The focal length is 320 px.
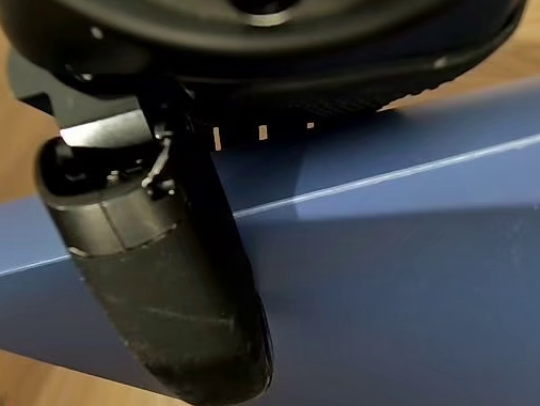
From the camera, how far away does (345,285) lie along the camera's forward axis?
101mm

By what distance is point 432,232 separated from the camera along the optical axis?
3.57 inches

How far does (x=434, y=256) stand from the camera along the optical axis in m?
0.096

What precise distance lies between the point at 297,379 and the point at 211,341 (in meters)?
0.070

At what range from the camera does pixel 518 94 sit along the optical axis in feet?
0.294

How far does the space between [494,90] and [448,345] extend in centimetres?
8.3

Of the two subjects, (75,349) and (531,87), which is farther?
(75,349)

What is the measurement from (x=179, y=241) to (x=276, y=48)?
38 millimetres

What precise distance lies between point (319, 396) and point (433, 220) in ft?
0.325

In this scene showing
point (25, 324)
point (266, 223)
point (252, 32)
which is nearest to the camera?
point (252, 32)

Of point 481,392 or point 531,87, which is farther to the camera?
point 481,392

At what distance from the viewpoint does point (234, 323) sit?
0.075 m

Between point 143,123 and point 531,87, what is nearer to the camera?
point 143,123

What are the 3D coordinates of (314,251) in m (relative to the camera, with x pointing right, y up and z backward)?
(0.012, -0.014, -0.093)

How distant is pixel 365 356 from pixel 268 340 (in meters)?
0.044

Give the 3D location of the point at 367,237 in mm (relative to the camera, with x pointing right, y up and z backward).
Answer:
(27, -10, -91)

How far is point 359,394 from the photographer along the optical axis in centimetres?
13.7

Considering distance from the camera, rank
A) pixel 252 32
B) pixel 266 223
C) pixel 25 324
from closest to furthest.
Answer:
pixel 252 32 < pixel 266 223 < pixel 25 324

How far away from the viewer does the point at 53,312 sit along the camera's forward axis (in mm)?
110

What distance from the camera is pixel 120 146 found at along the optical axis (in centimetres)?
5.9

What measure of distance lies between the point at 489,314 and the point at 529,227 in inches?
1.36

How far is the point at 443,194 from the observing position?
0.084 m

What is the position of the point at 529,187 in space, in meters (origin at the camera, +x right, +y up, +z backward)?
(0.063, 0.004, -0.083)
